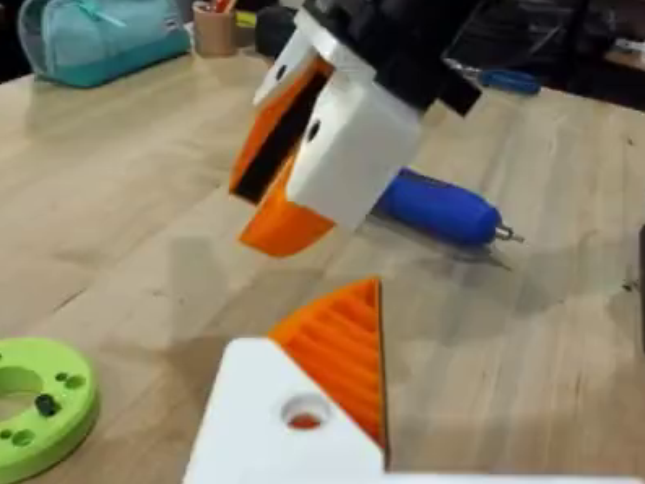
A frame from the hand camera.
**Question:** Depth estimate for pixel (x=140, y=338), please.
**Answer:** Around 0.386 m.

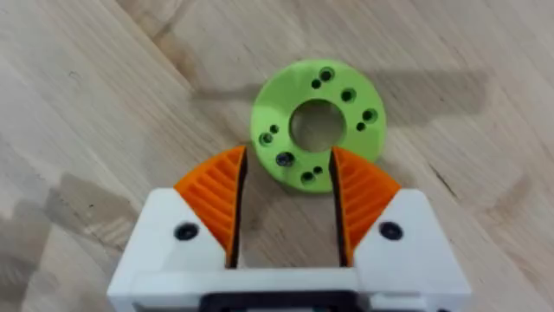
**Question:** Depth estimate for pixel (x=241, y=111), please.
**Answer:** Around 0.227 m.

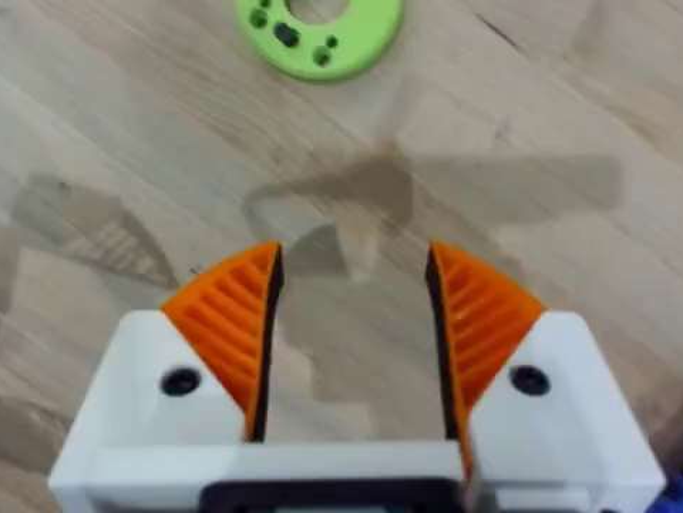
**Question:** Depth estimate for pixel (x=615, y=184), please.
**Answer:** Around 0.290 m.

